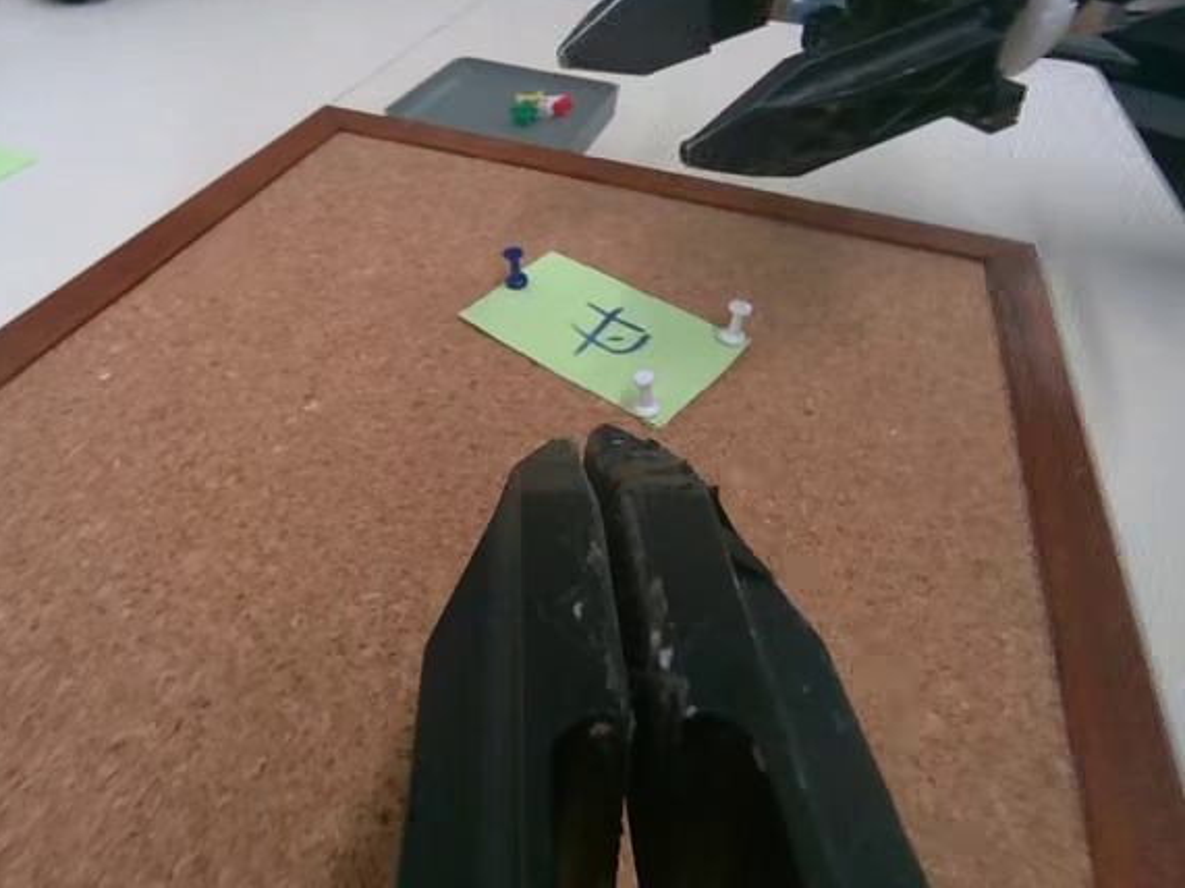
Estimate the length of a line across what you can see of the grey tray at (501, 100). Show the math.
Real size ≈ 9.9 cm
Endpoints: (417, 85), (611, 120)
Apparent size = √((611 − 417)² + (120 − 85)²) = 197 px
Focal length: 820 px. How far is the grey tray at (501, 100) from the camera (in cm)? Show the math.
Depth = focal length × real size / apparent size = 820 × 9.9 / 197 = 41.2 cm
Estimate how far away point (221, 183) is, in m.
0.304
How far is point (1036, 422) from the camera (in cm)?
22.0
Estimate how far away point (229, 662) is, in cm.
15.7
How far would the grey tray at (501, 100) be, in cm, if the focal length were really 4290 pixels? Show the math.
Depth = focal length × real size / apparent size = 4290 × 9.9 / 197 = 215.6 cm
